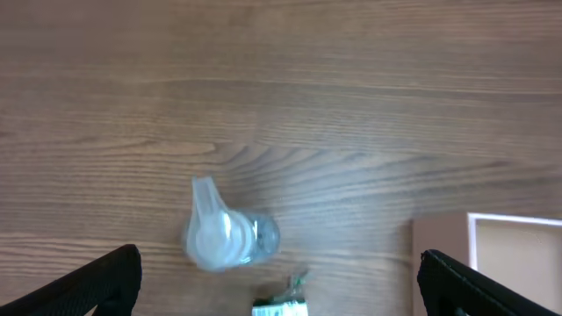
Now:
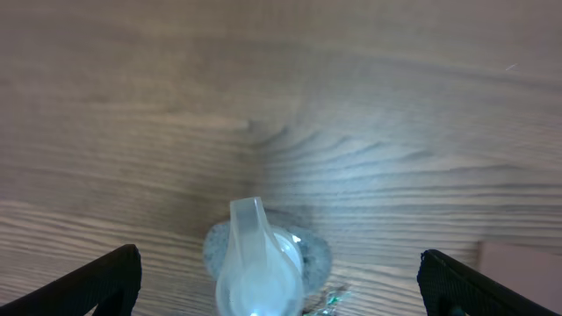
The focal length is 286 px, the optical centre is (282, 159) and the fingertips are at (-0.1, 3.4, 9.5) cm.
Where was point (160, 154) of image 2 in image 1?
[143, 178]
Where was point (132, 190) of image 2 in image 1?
[121, 211]
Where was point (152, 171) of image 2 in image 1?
[138, 193]
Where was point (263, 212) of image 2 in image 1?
[213, 187]
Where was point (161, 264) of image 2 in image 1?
[151, 271]
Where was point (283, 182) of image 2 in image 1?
[247, 190]
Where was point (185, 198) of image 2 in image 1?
[167, 212]
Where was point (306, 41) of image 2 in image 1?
[255, 78]
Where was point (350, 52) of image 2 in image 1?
[290, 83]
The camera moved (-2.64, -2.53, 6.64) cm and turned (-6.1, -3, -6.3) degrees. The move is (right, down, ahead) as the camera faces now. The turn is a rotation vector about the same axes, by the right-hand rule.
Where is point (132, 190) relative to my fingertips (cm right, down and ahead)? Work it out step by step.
In image 1: (121, 211)
Lens distortion: small
Without the rotation = (121, 211) rotated by (6.1, 3, 6.3) degrees = (139, 163)
Disparity in y = 163 - 190 = -27 px
Pixels from centre = 163 - 159 = 4 px
Depth = (focal length * move down - pixels from centre * move ahead) / disparity = (286 * (-2.53) - 4 * 6.64) / (-27) = (-723.58 - 26.56) / (-27) = -750.14 / (-27) = 27.8 cm
Right of the camera = (x - centre x) * depth / focal length = (132 - 282) * 27.8 / 286 = -14.6 cm
Down from the camera = (y - centre y) * depth / focal length = (190 - 159) * 27.8 / 286 = 3.0 cm
Offset = (right, down, depth) - fingertips = (-14.6, 3.0, 27.8) - (-0.1, 3.4, 9.5) = (-14.5, -0.4, 18.3) cm
Would closing now pinch that exact spot? no
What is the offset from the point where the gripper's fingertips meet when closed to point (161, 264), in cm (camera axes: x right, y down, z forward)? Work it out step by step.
In image 1: (151, 271)
Lens distortion: small
Without the rotation = (151, 271) rotated by (6.1, 3, 6.3) degrees = (163, 222)
Disparity in y = 222 - 264 = -42 px
Pixels from centre = 222 - 159 = 63 px
Depth = (focal length * move down - pixels from centre * move ahead) / disparity = (286 * (-2.53) - 63 * 6.64) / (-42) = (-723.58 - 418.32) / (-42) = -1141.9 / (-42) = 27.2 cm
Right of the camera ≈ -11.6 cm
Down from the camera ≈ 10.1 cm
Offset = (right, down, depth) - fingertips = (-11.6, 10.1, 27.2) - (-0.1, 3.4, 9.5) = (-11.5, 6.7, 17.7) cm
Would closing now pinch that exact spot? no
